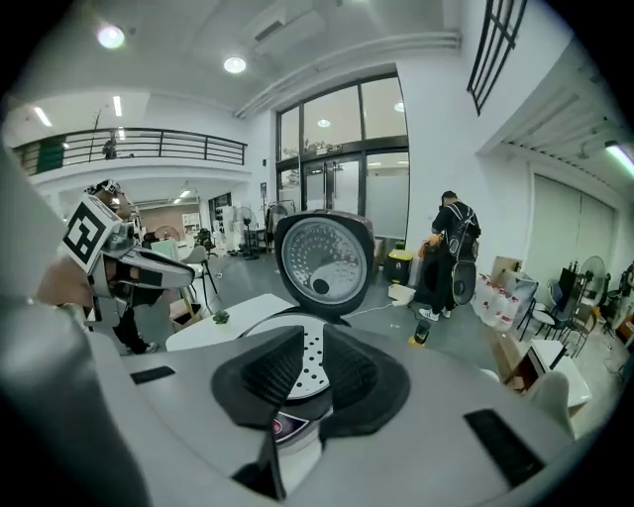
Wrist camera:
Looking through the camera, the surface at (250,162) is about 165 inches away.
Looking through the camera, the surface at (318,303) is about 16 inches away.
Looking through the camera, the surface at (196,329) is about 20 inches away.
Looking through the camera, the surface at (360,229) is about 11 inches away.
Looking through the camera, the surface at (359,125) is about 103 inches away.
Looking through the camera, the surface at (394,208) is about 106 inches away.
